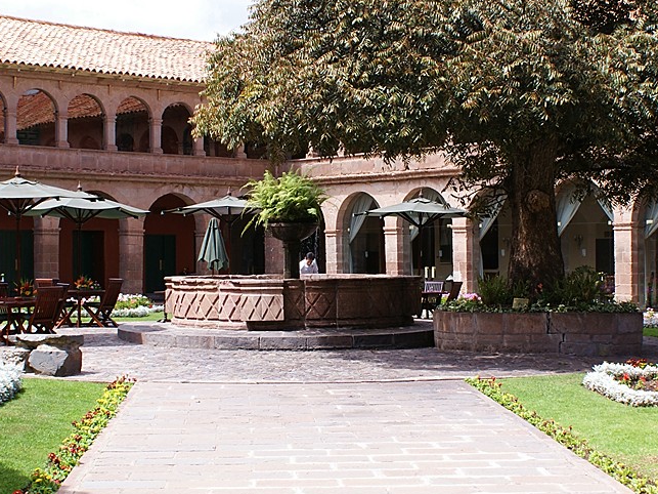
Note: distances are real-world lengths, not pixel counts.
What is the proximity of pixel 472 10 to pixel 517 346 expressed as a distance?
15.1 ft

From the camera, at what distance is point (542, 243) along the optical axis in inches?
583

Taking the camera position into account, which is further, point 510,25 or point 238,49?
point 238,49

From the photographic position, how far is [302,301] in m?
15.1

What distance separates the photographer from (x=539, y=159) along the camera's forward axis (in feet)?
48.0

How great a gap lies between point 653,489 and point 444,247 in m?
26.5

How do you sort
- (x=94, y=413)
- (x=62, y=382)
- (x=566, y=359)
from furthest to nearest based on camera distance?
(x=566, y=359) → (x=62, y=382) → (x=94, y=413)

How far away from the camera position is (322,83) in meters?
12.7

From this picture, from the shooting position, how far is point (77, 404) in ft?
30.4

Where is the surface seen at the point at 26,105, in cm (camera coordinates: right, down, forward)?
(-1097, -514, 3634)

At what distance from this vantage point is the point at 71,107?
34675 millimetres

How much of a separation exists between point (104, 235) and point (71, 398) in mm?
24520

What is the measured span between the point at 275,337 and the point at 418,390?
4.55m

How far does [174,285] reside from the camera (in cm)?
1670

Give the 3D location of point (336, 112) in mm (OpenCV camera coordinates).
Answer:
(93, -1722, 12671)

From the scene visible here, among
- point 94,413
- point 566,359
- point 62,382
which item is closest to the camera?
point 94,413

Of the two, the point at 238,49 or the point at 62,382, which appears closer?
the point at 62,382

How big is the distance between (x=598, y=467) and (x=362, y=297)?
8.86 metres

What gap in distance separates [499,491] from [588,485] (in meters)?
0.59

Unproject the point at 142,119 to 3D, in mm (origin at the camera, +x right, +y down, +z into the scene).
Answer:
(-6476, -4438, 34744)

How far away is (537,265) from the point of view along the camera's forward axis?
14710 millimetres

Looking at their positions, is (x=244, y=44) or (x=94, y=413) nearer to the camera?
(x=94, y=413)

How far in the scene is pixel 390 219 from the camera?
95.5 ft
